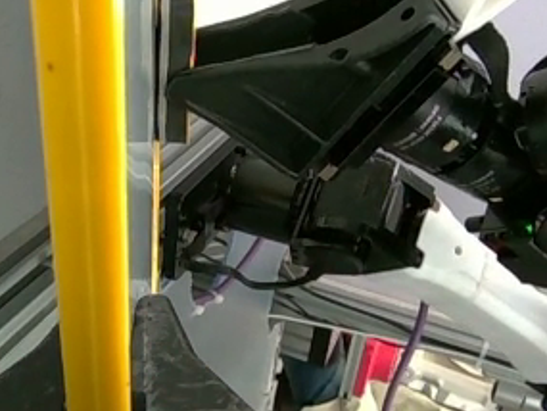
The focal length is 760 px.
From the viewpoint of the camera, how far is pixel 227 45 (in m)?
0.382

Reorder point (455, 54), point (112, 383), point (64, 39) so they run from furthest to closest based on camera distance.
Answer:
1. point (455, 54)
2. point (112, 383)
3. point (64, 39)

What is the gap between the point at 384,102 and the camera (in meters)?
0.363

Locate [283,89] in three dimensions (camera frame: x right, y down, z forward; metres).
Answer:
(0.004, -0.054, 0.358)

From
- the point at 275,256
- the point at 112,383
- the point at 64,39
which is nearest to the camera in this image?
the point at 64,39

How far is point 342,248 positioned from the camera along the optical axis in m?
0.545

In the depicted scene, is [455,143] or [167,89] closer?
[167,89]

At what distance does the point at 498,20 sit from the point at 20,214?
22.96 inches

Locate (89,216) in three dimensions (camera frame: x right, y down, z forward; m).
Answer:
(-0.015, 0.001, 0.060)

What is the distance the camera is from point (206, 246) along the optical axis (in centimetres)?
59.1

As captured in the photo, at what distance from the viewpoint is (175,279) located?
55.3cm

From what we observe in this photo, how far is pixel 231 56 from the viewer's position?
38.6cm

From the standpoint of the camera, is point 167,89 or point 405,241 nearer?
point 167,89

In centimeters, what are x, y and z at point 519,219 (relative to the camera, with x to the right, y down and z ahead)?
(13.2, 0.8, 43.8)

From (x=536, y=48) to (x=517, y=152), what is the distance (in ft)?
1.320

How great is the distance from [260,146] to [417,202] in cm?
21.4

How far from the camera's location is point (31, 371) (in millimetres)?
96

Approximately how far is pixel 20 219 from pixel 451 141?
0.718 feet

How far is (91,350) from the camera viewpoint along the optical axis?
0.226ft

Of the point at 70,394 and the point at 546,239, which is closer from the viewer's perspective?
the point at 70,394

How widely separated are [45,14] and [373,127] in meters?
0.330

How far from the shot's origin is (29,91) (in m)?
0.310

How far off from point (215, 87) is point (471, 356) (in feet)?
2.033
